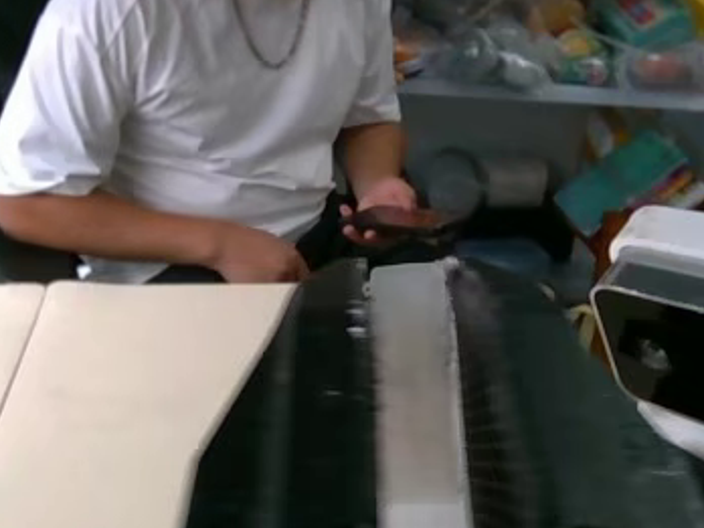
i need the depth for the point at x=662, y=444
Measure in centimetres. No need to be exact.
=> 7 cm
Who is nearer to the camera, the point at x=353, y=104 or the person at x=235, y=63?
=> the person at x=235, y=63
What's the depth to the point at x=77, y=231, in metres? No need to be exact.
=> 0.88 m
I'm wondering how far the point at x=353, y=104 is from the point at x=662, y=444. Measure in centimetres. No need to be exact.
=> 107 cm
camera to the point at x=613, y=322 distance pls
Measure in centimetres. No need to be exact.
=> 18 cm
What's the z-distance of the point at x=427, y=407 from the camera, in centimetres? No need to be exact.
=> 9 cm
